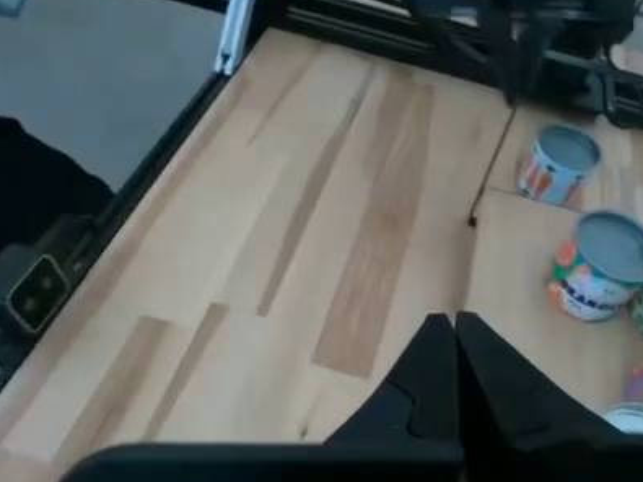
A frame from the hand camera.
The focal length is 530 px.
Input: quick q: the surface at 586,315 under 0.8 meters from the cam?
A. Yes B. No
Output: A.
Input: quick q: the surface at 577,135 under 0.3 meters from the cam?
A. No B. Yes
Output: A.
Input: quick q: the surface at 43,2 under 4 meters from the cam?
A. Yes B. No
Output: A.
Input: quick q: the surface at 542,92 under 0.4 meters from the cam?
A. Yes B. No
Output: B.
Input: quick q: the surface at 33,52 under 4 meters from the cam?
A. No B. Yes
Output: B.
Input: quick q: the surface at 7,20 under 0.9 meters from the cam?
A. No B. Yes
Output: A.
